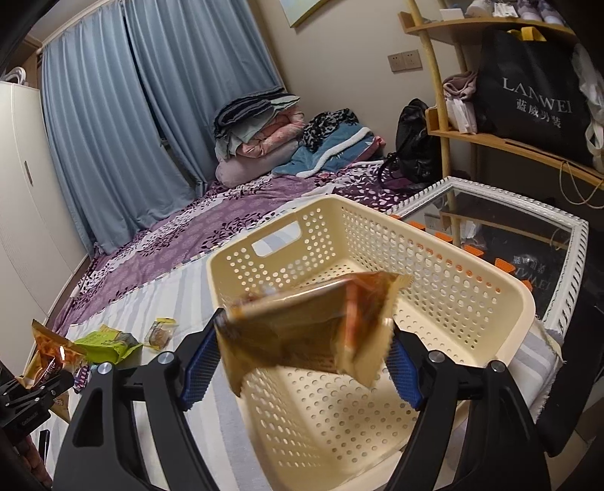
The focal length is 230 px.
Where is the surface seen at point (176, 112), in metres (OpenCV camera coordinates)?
(-0.845, -0.929, 1.212)

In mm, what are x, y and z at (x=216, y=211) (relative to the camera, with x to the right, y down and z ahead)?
(-440, -194, 1136)

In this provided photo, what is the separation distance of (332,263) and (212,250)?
0.547 m

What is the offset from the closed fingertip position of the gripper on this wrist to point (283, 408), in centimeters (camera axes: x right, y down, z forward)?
(-1.6, 9.3, 2.7)

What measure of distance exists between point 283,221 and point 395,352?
24.5 centimetres

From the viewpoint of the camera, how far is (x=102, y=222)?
1.177m

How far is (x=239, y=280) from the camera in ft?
0.999

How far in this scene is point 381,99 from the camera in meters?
0.915

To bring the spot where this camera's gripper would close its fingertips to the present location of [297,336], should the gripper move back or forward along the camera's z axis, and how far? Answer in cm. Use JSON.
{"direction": "back", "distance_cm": 3.2}

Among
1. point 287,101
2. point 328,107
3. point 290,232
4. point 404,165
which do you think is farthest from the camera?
point 328,107

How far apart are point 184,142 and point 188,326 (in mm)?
1403

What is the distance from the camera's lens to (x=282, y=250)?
1.030 ft

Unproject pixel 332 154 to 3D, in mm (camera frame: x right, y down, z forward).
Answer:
(156, -478, 1098)

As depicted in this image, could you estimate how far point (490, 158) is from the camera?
583mm

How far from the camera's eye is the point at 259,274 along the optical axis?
312 millimetres

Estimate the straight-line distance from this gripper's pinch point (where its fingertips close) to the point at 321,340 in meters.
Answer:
0.033

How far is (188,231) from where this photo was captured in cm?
102.0

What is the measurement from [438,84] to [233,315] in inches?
26.62

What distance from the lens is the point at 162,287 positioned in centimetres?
51.5

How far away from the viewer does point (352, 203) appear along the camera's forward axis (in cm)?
27.4

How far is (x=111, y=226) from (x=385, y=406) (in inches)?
69.77

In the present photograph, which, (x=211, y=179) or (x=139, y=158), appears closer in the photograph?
(x=139, y=158)

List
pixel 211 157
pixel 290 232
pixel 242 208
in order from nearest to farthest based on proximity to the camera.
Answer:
1. pixel 290 232
2. pixel 242 208
3. pixel 211 157

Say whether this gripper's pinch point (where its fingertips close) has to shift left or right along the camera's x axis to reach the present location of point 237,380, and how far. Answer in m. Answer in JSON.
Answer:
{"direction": "left", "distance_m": 0.030}

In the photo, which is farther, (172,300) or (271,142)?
(271,142)

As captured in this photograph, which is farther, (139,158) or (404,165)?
(139,158)

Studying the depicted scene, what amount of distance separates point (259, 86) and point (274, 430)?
1951mm
